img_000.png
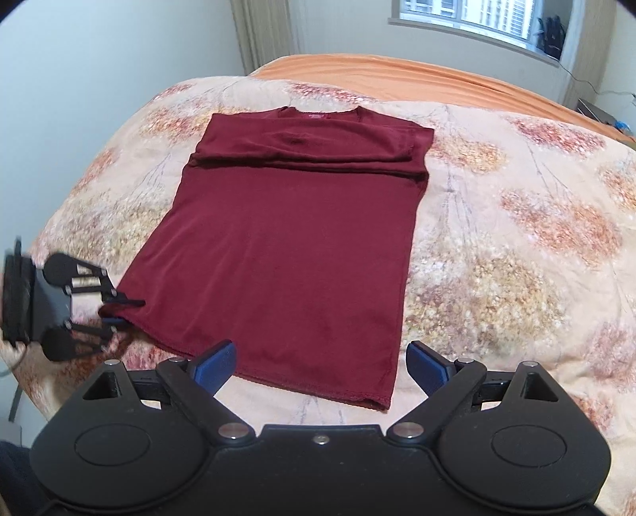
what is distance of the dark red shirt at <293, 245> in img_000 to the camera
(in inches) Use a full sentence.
The camera is separated from the dark red shirt at <293, 245> in img_000 by 14.7 inches.
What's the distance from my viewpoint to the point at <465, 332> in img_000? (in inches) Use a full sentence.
Relative to the camera, the point at <465, 332> in img_000 sits at a depth of 11.6 inches.
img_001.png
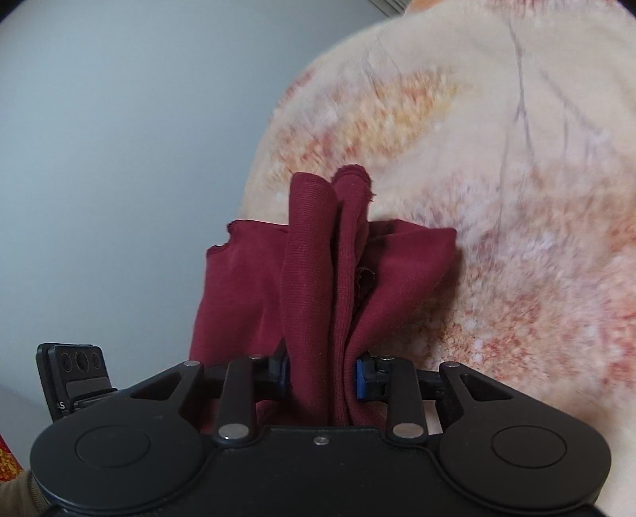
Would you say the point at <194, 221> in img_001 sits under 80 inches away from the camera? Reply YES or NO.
YES
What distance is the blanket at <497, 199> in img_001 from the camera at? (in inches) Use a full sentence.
The blanket at <497, 199> in img_001 lies at roughly 6.5 inches from the camera.
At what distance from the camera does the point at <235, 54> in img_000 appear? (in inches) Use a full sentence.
The depth of the point at <235, 54> in img_000 is 79.5 inches.
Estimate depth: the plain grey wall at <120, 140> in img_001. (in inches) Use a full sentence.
From the lens, the plain grey wall at <120, 140> in img_001 is about 30.4 inches away.
